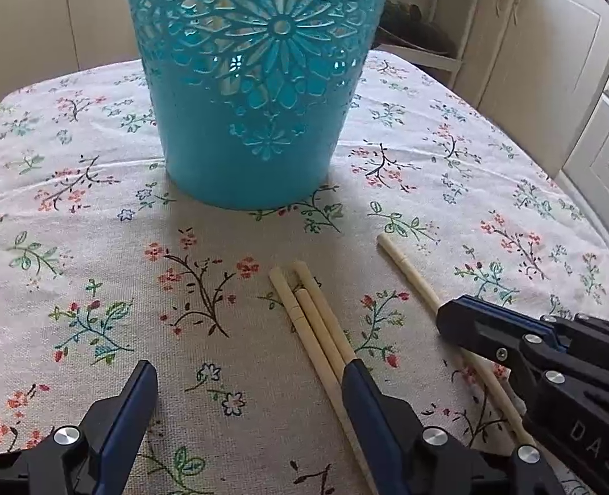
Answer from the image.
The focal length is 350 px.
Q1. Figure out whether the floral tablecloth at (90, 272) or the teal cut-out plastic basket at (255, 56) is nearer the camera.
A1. The teal cut-out plastic basket, I think.

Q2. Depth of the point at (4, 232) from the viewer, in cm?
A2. I'd say 14.3 centimeters.

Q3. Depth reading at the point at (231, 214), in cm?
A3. I'd say 18.1 centimeters.

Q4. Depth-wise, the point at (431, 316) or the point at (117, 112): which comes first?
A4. I'd say the point at (431, 316).

